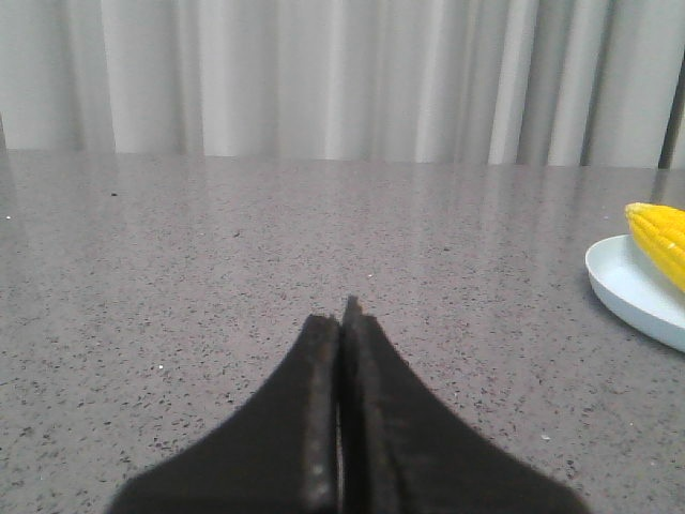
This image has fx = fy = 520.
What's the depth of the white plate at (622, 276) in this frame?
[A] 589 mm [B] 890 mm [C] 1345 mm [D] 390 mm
D
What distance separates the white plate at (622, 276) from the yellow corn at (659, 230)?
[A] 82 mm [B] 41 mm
B
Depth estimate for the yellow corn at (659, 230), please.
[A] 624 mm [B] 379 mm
B
